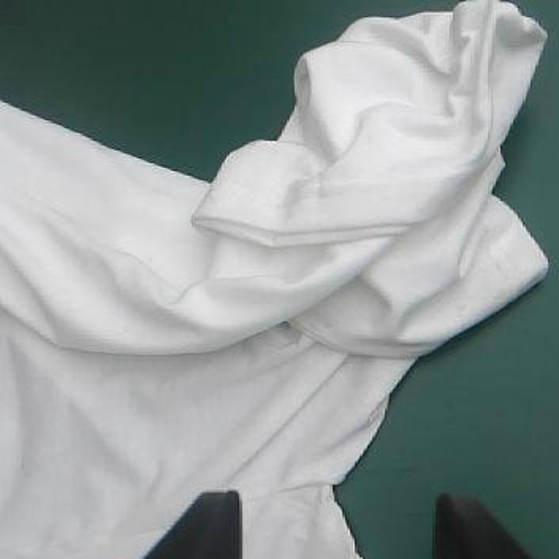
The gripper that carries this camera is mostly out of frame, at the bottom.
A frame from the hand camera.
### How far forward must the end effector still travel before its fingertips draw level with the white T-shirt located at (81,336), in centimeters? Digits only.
29.1

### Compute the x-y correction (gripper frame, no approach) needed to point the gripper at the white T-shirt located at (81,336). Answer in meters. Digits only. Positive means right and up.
-0.134, -0.072

